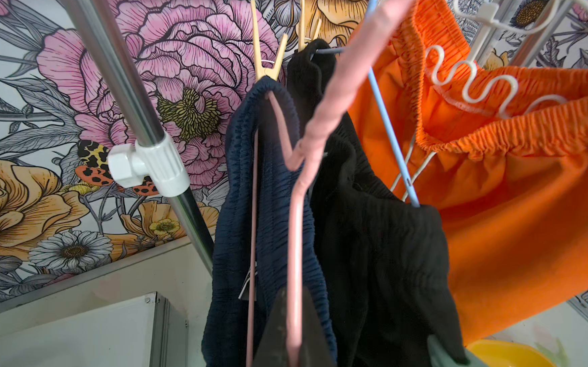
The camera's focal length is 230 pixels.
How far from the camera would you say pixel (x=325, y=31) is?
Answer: Approximately 39.7 centimeters.
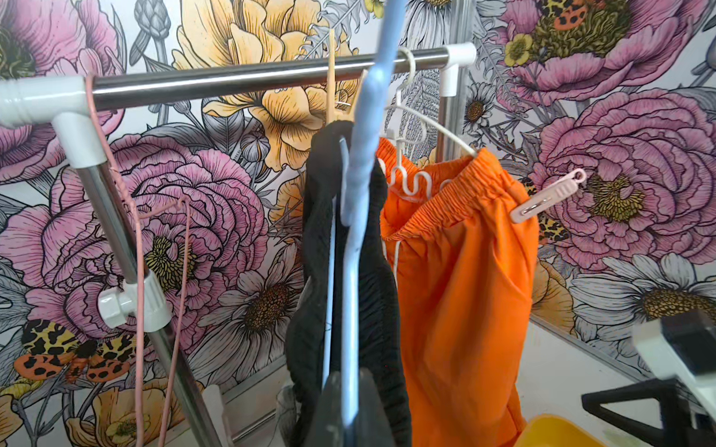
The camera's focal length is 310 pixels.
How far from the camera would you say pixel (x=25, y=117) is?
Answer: Approximately 19.8 centimeters.
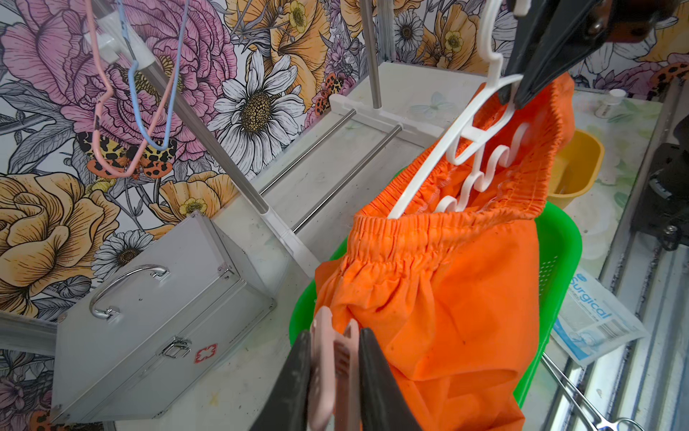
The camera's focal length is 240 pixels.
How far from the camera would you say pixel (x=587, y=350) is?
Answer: Approximately 31.5 centimeters.
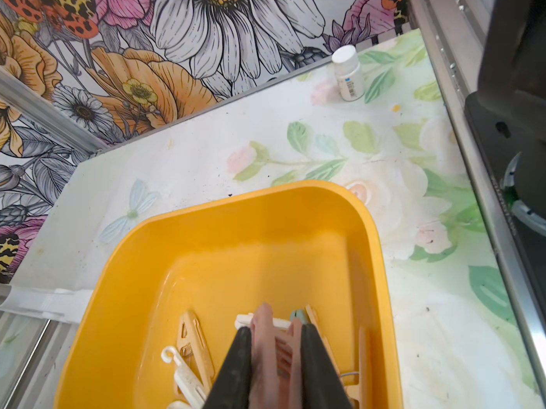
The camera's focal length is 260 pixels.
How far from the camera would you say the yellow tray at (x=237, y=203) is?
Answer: Approximately 21.7 centimeters.
